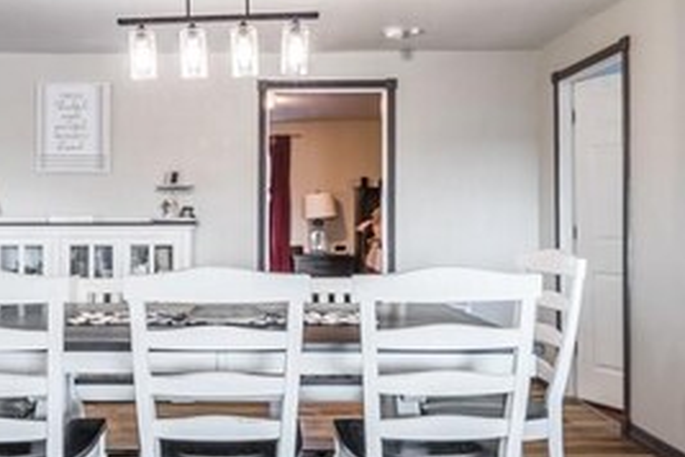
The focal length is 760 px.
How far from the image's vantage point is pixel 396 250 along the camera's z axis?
17.2 feet

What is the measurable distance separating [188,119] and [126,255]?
102 cm

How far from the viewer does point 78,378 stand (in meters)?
2.32

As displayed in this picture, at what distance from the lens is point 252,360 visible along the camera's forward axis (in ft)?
7.09

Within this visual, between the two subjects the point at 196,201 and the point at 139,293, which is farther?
the point at 196,201

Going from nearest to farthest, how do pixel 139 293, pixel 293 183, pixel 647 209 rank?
pixel 139 293 < pixel 647 209 < pixel 293 183

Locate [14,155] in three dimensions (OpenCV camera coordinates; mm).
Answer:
(-2236, -496, 4879)

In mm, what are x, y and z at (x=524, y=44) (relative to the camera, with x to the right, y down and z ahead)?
(1154, -1203, 5155)

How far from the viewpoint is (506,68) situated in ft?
17.4

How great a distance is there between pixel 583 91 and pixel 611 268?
1.07m

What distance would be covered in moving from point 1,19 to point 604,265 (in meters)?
3.74

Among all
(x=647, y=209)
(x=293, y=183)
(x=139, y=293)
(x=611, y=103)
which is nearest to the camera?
(x=139, y=293)

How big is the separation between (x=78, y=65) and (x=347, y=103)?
349cm

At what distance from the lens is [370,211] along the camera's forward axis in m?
8.44

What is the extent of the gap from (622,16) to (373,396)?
115 inches

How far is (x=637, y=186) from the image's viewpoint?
402 cm

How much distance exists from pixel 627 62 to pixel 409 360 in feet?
8.40

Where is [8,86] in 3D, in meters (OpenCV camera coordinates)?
(-2.27, -0.97, 4.86)

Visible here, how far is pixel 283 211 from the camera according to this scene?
8579 mm

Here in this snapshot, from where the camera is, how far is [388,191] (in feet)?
17.2

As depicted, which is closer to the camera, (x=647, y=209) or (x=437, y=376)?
(x=437, y=376)

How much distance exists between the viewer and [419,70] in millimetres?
5239

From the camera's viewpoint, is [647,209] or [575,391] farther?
[575,391]
